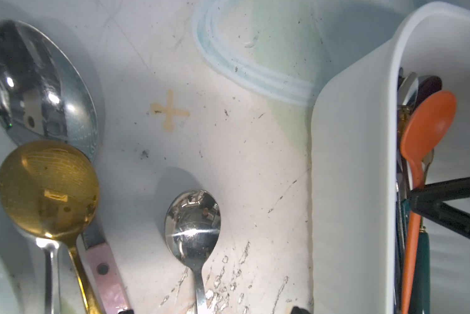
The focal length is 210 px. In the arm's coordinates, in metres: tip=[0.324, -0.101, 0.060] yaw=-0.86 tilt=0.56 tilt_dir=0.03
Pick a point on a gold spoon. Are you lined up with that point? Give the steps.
Gold spoon: at (48, 187)
Spot straight below the gripper: (188, 269)
Gap right in the image ≈ -0.070 m
Gap up in the image ≈ 0.051 m
Image right, in the arm's axes = (cos(yaw), sin(yaw)) = (cos(-0.86), sin(-0.86)) = (0.652, -0.758)
Image up, in the arm's axes = (-sin(yaw), cos(yaw)) = (0.758, 0.652)
Move = gap right × image right + gap up × image up = -0.070 × (0.652, -0.758) + 0.051 × (0.758, 0.652) = (-0.007, 0.086) m
Goal = tip + move = (0.324, -0.101) + (-0.007, 0.086) = (0.317, -0.015) m
Distance to move = √((-0.007)² + 0.086²) = 0.086 m
Lined up (within 0.02 m)? 0.086 ≥ 0.02, so no
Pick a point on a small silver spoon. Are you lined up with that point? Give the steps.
Small silver spoon: at (193, 223)
Spot straight below the gripper: (188, 269)
Gap right in the image ≈ -0.002 m
Gap up in the image ≈ 0.030 m
Image right, in the arm's axes = (cos(yaw), sin(yaw)) = (cos(-0.86), sin(-0.86)) = (0.652, -0.758)
Image up, in the arm's axes = (-sin(yaw), cos(yaw)) = (0.758, 0.652)
Move = gap right × image right + gap up × image up = -0.002 × (0.652, -0.758) + 0.030 × (0.758, 0.652) = (0.021, 0.021) m
Goal = tip + move = (0.324, -0.101) + (0.021, 0.021) = (0.345, -0.080) m
Distance to move = √(0.021² + 0.021²) = 0.030 m
Lined up (within 0.02 m)? 0.030 ≥ 0.02, so no
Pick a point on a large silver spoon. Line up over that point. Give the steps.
Large silver spoon: at (37, 87)
Spot straight below the gripper: (188, 269)
Gap right in the image ≈ -0.069 m
Gap up in the image ≈ 0.091 m
Image right, in the arm's axes = (cos(yaw), sin(yaw)) = (cos(-0.86), sin(-0.86)) = (0.652, -0.758)
Image up, in the arm's axes = (-sin(yaw), cos(yaw)) = (0.758, 0.652)
Move = gap right × image right + gap up × image up = -0.069 × (0.652, -0.758) + 0.091 × (0.758, 0.652) = (0.024, 0.112) m
Goal = tip + move = (0.324, -0.101) + (0.024, 0.112) = (0.348, 0.011) m
Distance to move = √(0.024² + 0.112²) = 0.115 m
Lined up before the move (within 0.02 m)? 0.115 ≥ 0.02, so no
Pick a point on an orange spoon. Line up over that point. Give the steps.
Orange spoon: at (427, 125)
Spot straight below the gripper: (188, 269)
Gap right in the image ≈ 0.154 m
Gap up in the image ≈ 0.087 m
Image right, in the arm's axes = (cos(yaw), sin(yaw)) = (cos(-0.86), sin(-0.86)) = (0.652, -0.758)
Image up, in the arm's axes = (-sin(yaw), cos(yaw)) = (0.758, 0.652)
Move = gap right × image right + gap up × image up = 0.154 × (0.652, -0.758) + 0.087 × (0.758, 0.652) = (0.166, -0.060) m
Goal = tip + move = (0.324, -0.101) + (0.166, -0.060) = (0.490, -0.161) m
Distance to move = √(0.166² + (-0.060)²) = 0.177 m
Lined up before the move (within 0.02 m)? 0.177 ≥ 0.02, so no
